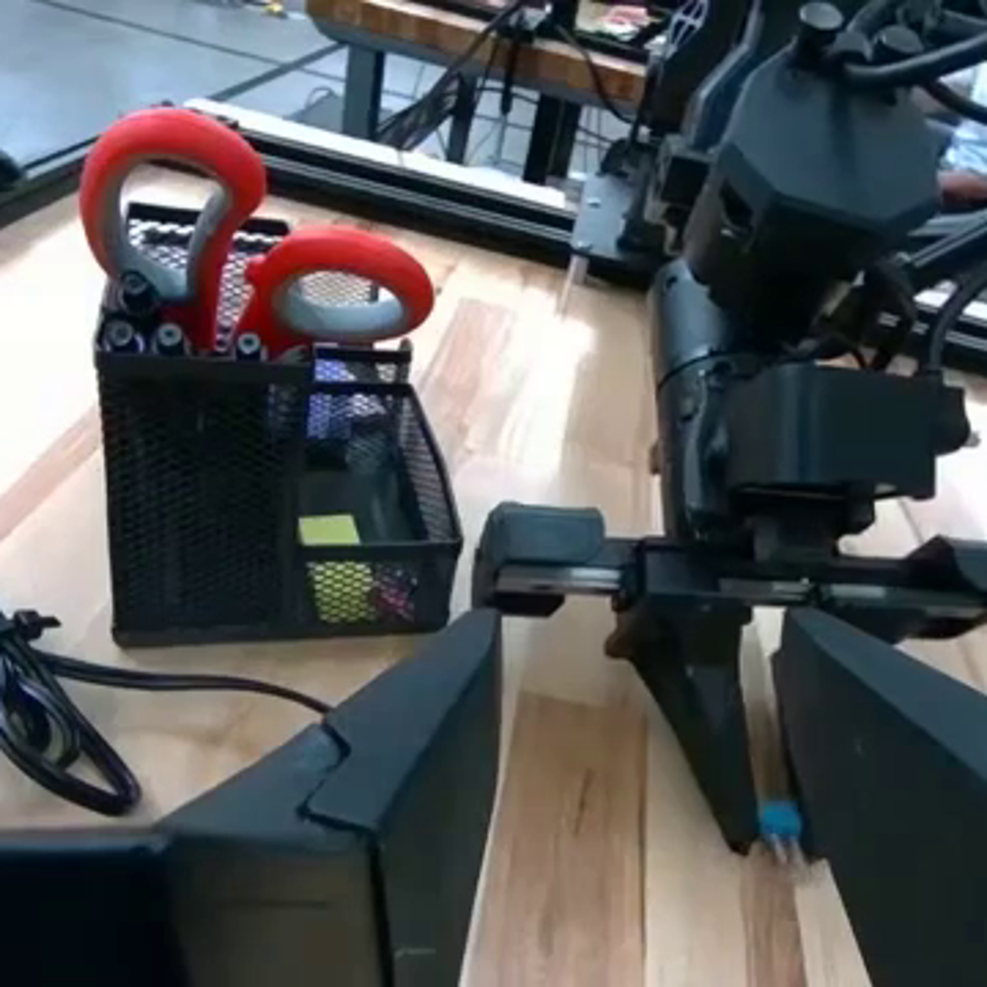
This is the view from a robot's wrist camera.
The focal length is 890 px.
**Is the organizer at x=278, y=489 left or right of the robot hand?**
Left, judging by the image.

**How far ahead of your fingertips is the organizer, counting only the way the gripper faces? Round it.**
Around 14 centimeters to go.

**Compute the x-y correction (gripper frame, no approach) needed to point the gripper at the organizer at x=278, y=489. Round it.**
Move the gripper 9 centimeters to the left and 3 centimeters down.

